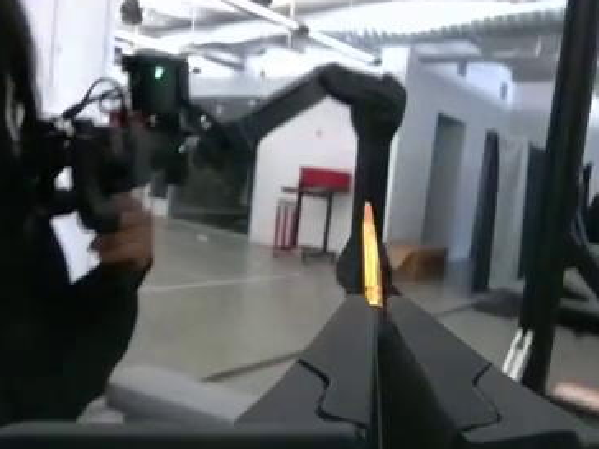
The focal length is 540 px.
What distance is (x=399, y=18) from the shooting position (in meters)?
5.022

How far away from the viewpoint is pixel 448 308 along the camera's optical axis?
4.358 m

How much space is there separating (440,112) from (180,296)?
328.5cm

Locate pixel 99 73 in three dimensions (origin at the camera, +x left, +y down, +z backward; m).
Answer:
(0.971, -0.740, -2.668)

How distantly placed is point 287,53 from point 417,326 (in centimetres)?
593.3

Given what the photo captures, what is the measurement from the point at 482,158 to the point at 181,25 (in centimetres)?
346.8

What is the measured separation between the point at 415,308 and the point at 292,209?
20.310 feet

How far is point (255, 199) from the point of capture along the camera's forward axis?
256.46 inches

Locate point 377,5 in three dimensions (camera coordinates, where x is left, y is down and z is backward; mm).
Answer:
(-746, -2069, -5000)

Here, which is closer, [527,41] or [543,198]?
[543,198]

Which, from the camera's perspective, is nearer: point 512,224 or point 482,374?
point 482,374

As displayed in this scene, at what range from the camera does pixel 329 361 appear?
2.93 inches

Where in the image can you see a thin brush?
[371, 282]

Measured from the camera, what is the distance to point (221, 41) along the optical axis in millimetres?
5705

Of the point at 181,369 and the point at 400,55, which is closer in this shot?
the point at 181,369

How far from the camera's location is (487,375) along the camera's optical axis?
0.227 feet

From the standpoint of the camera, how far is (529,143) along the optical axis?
5.274m

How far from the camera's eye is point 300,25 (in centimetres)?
535.6
